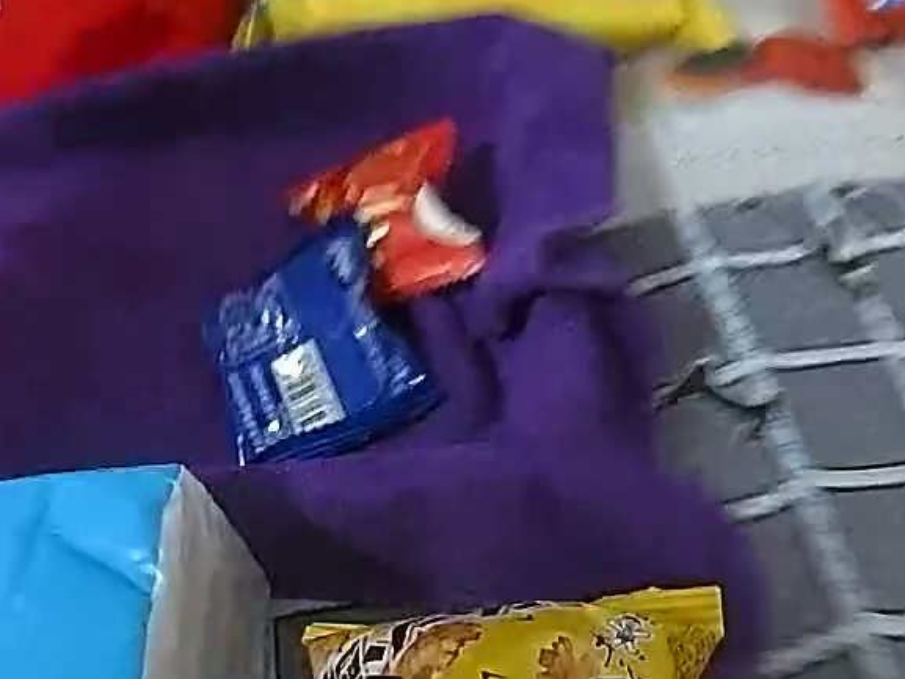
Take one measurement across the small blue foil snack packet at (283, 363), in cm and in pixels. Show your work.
True span: about 4.3 cm
Edges: (227, 390), (381, 318)
Span in the image = sqrt((381 - 227)^2 + (390 - 318)^2) = 170 px
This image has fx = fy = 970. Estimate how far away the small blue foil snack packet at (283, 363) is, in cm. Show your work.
Distance = focal length * true span / span in the image = 970 * 4.3 / 170 = 24.5 cm
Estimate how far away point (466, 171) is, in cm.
27.7
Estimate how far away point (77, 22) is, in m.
0.310
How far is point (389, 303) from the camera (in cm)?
24.6
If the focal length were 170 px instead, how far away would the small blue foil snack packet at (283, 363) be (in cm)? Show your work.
Distance = focal length * true span / span in the image = 170 * 4.3 / 170 = 4.3 cm
